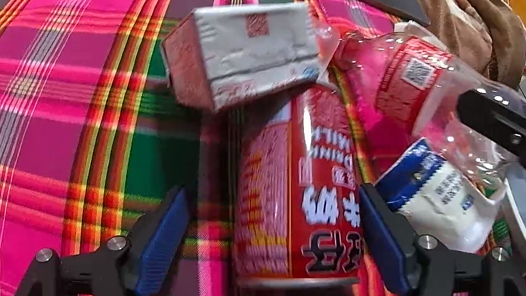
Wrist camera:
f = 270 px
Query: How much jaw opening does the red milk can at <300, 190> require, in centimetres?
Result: I'd estimate 4.7 centimetres.
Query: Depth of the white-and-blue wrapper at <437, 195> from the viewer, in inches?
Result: I'd estimate 4.1 inches.
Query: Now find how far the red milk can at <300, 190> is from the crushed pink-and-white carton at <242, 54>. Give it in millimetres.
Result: Best guess: 51 millimetres.
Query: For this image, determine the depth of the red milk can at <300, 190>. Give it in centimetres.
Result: 9.0 centimetres from the camera.
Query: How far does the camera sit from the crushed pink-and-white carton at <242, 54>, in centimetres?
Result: Approximately 9.5 centimetres.
